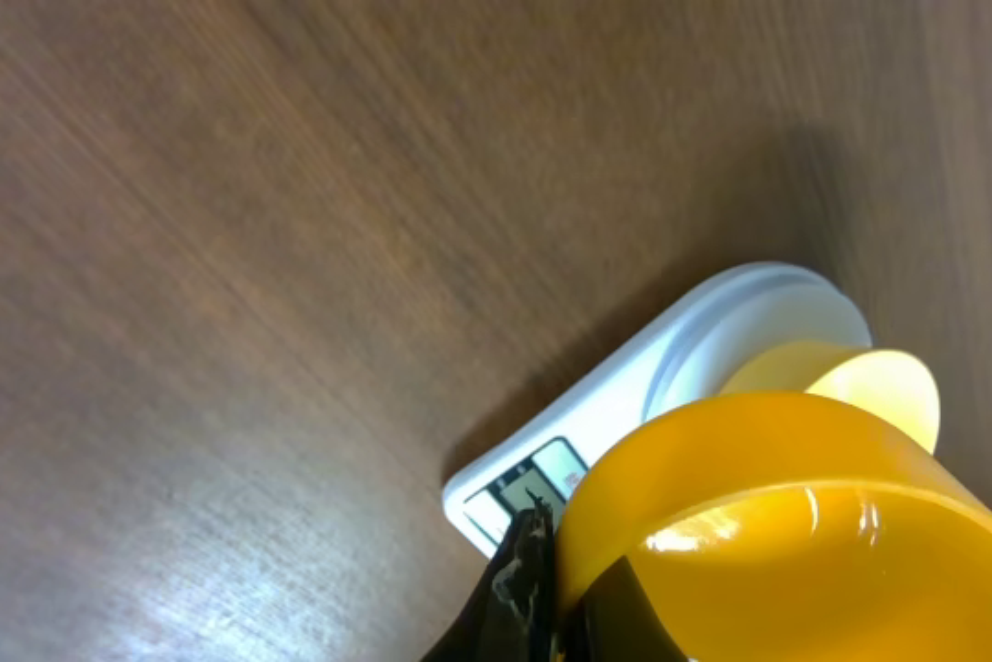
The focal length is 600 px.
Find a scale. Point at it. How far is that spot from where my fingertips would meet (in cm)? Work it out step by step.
Where the fingertips would meet: at (568, 543), depth ≈ 9.5 cm
Scale: at (766, 304), depth ≈ 27.5 cm
Ahead = object depth - fingertip depth = 27.5 - 9.5 = 18.0 cm
Right of the fingertips ≈ 9.0 cm
Down from the fingertips ≈ -4.6 cm
Straight-line distance = √(ahead² + right² + down²) = √(18.0² + 9.0² + (-4.6)²) = 20.6 cm
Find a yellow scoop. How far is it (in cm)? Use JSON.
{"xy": [812, 545], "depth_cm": 10.6}
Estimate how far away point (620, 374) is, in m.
0.267
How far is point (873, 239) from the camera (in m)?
0.347
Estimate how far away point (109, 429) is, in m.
0.204
